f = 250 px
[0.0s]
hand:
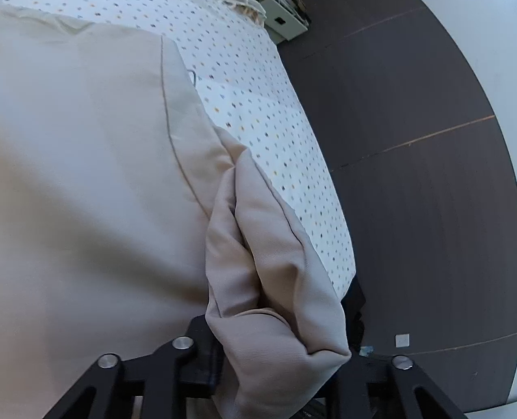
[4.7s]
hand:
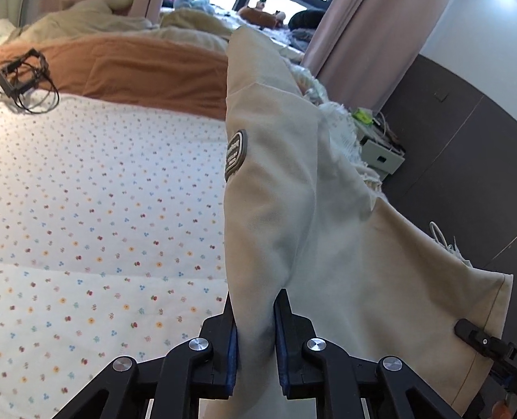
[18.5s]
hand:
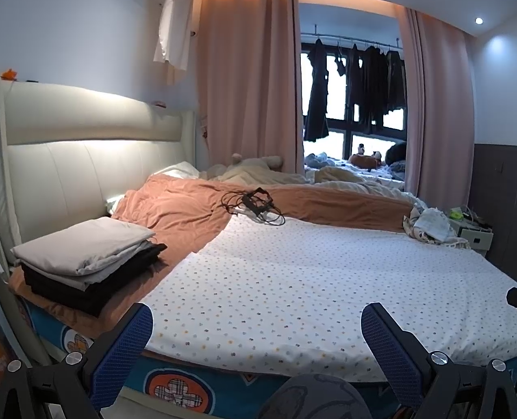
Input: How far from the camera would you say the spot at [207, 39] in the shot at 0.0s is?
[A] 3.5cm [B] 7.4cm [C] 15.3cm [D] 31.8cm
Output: D
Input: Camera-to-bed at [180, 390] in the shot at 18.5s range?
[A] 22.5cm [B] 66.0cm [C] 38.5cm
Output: C
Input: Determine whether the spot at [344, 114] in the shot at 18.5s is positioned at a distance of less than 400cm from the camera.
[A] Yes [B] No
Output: A
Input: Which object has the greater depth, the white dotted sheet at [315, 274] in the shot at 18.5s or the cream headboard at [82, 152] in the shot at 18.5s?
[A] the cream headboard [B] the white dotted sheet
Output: A
